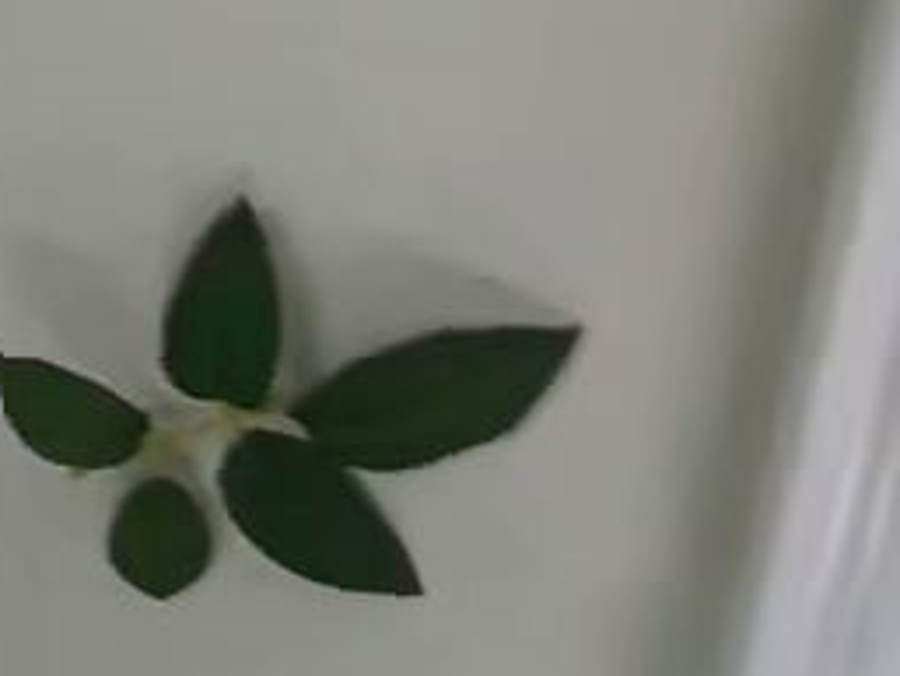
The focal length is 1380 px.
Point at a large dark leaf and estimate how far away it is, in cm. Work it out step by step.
Position in the image: (292, 502)
Endpoints: (237, 445), (385, 594)
Size in pixels = sqrt((385 - 237)^2 + (594 - 445)^2) = 210 px
Physical size: about 5.4 cm
Distance = focal length * physical size / size in pixels = 1380 * 5.4 / 210 = 35.5 cm
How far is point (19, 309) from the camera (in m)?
0.387
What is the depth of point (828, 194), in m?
0.295
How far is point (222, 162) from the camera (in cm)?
35.1
